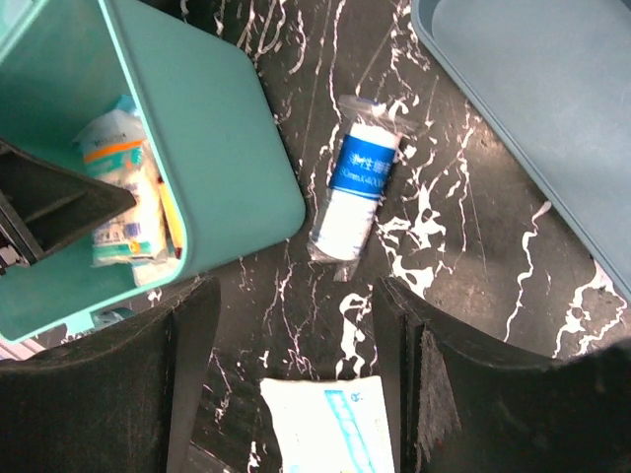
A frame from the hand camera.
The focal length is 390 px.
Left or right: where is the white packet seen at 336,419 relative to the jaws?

Right.

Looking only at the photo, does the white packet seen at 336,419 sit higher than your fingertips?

No.

